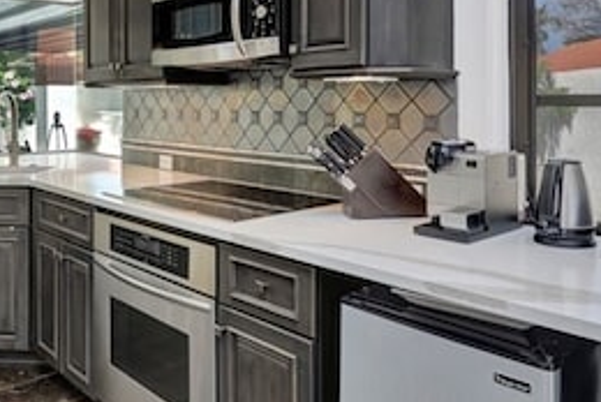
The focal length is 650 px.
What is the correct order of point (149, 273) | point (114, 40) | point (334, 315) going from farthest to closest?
1. point (114, 40)
2. point (149, 273)
3. point (334, 315)

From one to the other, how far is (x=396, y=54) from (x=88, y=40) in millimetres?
1855

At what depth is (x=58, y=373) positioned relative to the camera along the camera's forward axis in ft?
9.59

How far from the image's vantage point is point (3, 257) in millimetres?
3025

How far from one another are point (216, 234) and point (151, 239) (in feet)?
1.29

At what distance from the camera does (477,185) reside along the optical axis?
71.3 inches

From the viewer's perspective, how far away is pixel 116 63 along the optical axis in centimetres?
293

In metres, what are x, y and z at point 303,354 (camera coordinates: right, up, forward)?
(0.00, -0.38, 1.70)

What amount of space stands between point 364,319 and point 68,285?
5.51 ft

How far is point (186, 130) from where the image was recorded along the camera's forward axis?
3.32 m

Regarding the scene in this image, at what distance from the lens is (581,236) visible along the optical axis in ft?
5.61

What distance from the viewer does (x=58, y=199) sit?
110 inches

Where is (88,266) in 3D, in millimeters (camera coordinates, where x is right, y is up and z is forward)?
(-851, -253, 2589)

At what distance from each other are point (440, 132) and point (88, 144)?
2726 millimetres

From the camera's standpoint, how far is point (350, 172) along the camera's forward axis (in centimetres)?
204

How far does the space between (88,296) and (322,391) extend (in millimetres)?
1288

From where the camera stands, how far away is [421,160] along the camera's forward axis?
2.25m

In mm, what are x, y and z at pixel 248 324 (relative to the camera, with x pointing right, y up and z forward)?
(-150, -336, 1851)

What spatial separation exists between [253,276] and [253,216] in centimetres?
33

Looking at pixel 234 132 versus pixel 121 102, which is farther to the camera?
pixel 121 102

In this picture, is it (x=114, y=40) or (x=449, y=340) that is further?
(x=114, y=40)

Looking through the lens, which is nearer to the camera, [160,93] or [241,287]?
[241,287]

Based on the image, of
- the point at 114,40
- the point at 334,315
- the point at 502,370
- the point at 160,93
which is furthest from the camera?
the point at 160,93
